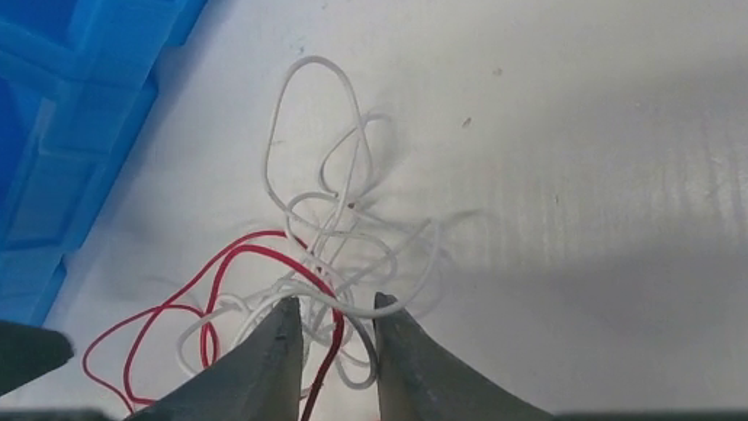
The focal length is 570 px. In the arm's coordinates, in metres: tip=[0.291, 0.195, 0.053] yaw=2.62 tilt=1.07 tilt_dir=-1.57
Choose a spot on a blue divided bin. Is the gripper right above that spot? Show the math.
Blue divided bin: pixel (32, 0)
Going straight down, the gripper lands at: (431, 292)
Gap right in the image ≈ -0.139 m
Gap up in the image ≈ 0.110 m
Image right, in the arm's axes = (cos(yaw), sin(yaw)) = (cos(2.62), sin(2.62)) = (-0.867, 0.498)
Image up, in the arm's axes = (-sin(yaw), cos(yaw)) = (-0.498, -0.867)
Move = gap right × image right + gap up × image up = -0.139 × (-0.867, 0.498) + 0.110 × (-0.498, -0.867) = (0.066, -0.165) m
New position = tip + move = (0.291, 0.195) + (0.066, -0.165) = (0.357, 0.030) m
Distance to move = √(0.066² + (-0.165)²) = 0.178 m
Lined up (within 0.02 m)? 0.178 ≥ 0.02, so no
